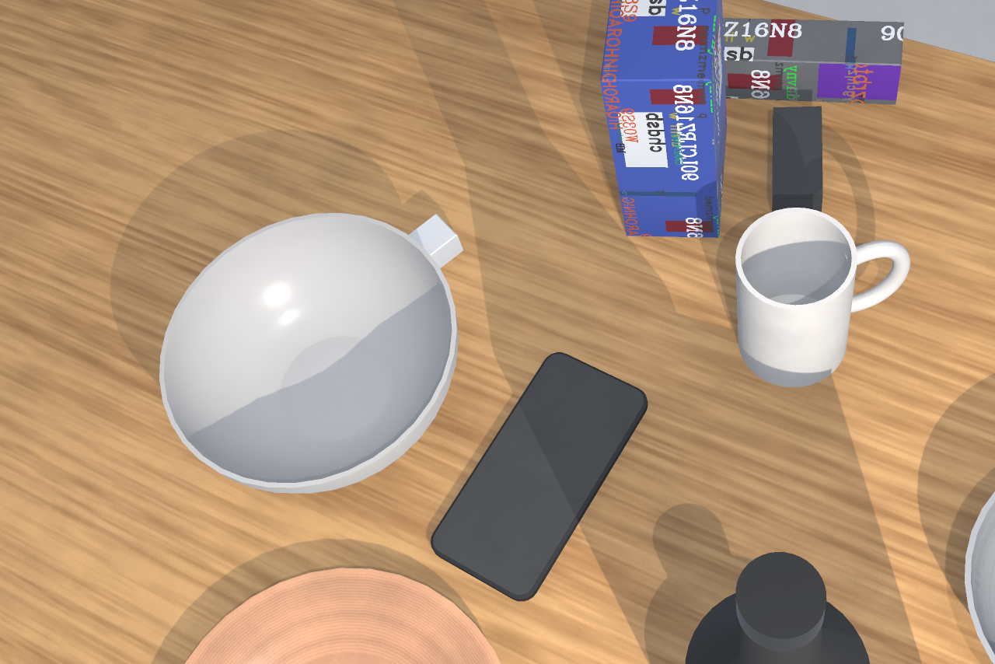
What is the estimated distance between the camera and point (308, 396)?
0.848 metres

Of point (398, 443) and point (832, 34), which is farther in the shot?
point (832, 34)

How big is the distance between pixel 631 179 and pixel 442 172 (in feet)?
0.548

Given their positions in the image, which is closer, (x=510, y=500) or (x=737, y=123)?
(x=510, y=500)

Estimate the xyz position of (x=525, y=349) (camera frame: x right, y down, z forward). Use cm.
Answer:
(1.8, 1.1, 84.0)

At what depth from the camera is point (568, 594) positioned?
0.759 metres

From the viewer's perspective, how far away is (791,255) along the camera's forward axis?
77.9 cm

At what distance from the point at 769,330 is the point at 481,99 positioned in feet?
1.023

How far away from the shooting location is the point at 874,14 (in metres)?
1.662

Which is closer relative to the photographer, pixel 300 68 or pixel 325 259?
pixel 325 259

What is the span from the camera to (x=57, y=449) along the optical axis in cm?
86.8

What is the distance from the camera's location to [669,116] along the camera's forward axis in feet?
2.438

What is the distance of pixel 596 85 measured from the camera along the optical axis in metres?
0.930

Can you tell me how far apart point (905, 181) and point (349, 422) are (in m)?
0.395

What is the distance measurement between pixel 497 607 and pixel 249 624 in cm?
14.7

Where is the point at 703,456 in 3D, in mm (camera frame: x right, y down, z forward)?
(125, 76, 784)

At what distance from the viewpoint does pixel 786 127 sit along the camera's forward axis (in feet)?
2.791
